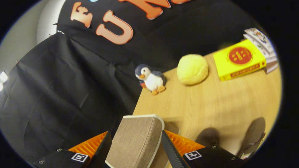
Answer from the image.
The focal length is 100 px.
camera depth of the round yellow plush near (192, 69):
45 cm
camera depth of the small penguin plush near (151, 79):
64 cm
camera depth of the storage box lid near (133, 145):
25 cm
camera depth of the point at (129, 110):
107 cm
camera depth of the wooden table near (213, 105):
35 cm
